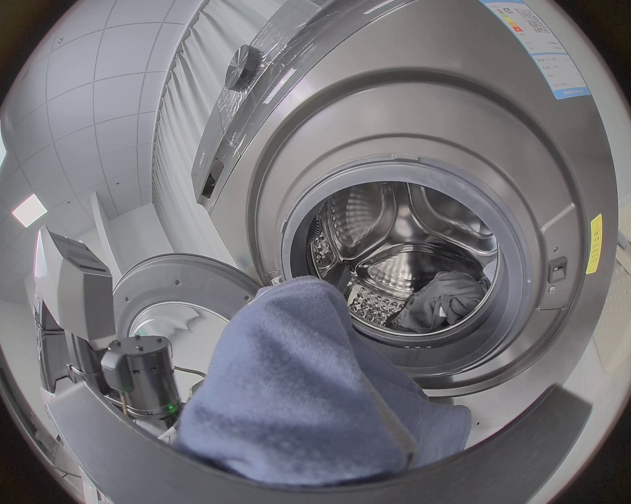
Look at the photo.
From this vantage point, how far off is the steel drum at (394, 262)? A rough figure will do. Spell it out.
Forty-nine centimetres

So how far away from us is pixel (404, 243) in this picture? A rough figure will do. Spell it out.
Forty-four centimetres

How far away from the viewer does pixel (421, 326) sit? A rough figure will do. Spell it out.
Twenty-seven centimetres

In this picture, how far from the camera is pixel (310, 227)? A rough figure will do. Spell it out.
Twenty-six centimetres

Not the pixel distance, the real one: how far is pixel (433, 235) from pixel (421, 326)? A rough figure will do. Spell it out.
Twenty-two centimetres

From this vantage point, how far off is pixel (402, 272)? A rough figure will do. Spell it out.
Forty-nine centimetres

For pixel (433, 235) and pixel (272, 175), how much farther from the camera is the first? A rough figure will do. Spell it out.
Sixteen centimetres

